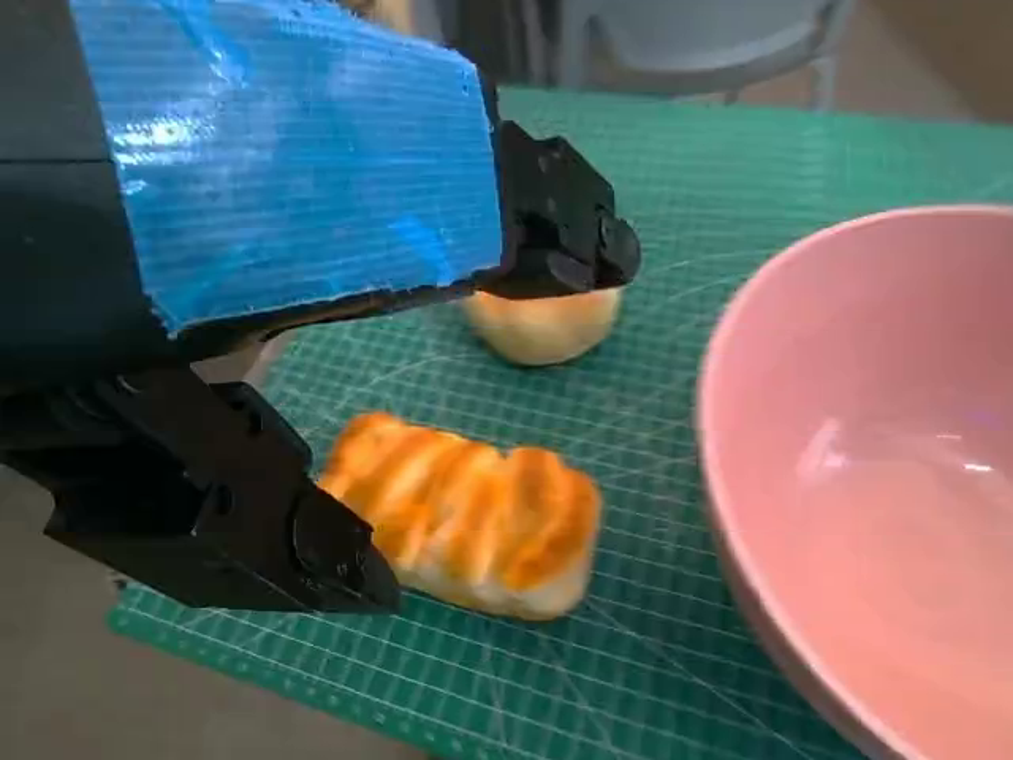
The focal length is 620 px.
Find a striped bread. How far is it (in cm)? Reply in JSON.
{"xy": [467, 513], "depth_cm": 22.1}
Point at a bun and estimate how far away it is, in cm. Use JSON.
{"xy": [542, 325], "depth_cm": 28.0}
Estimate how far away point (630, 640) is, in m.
0.23
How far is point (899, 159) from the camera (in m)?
0.38
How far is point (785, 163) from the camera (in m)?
0.39
